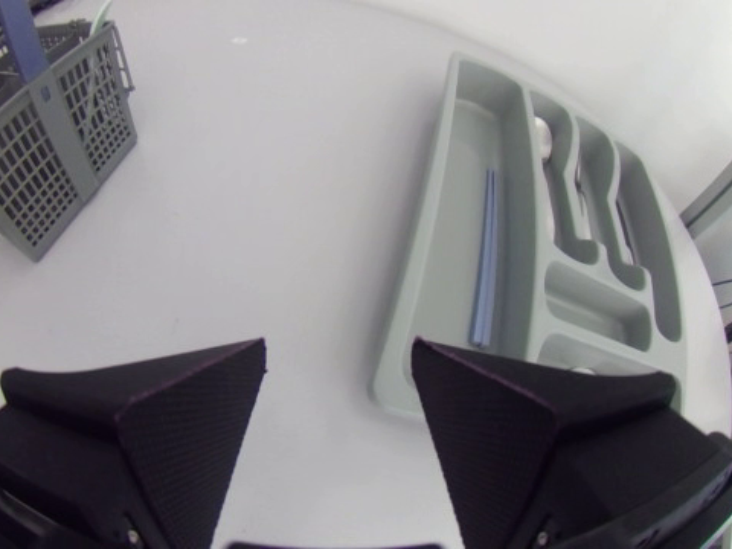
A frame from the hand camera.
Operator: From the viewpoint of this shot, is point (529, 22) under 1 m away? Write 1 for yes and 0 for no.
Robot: 1
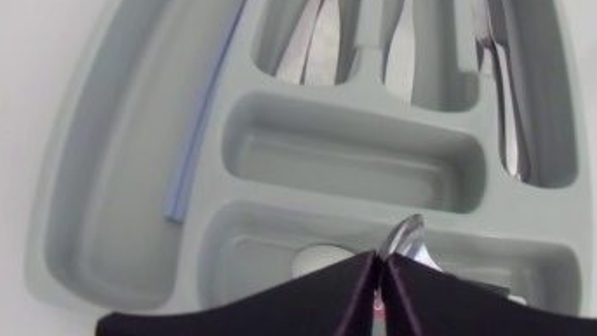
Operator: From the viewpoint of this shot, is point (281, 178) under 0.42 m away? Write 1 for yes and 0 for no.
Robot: 1
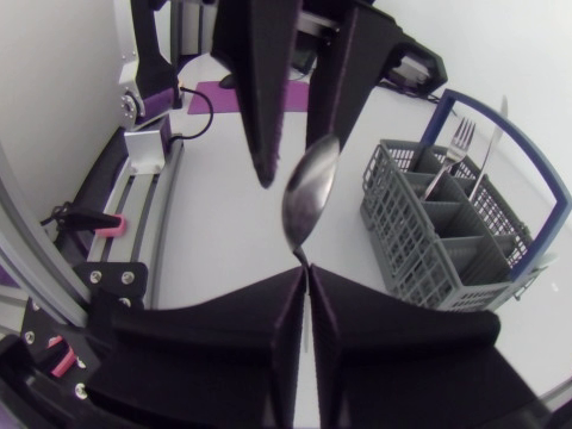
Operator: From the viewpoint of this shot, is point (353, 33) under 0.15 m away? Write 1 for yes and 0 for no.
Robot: 1
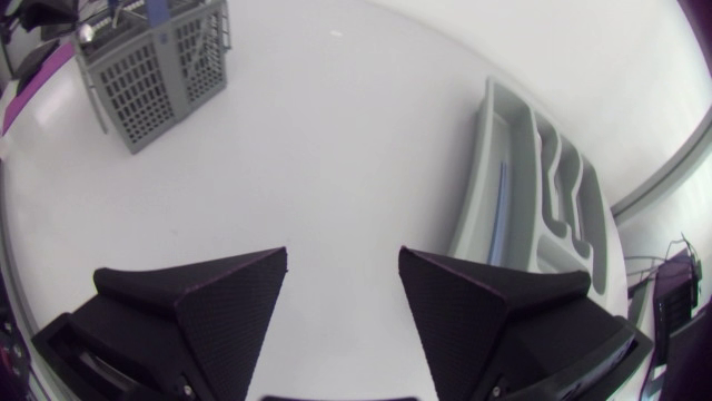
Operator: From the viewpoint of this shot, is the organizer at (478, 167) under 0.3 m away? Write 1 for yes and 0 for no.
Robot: 1
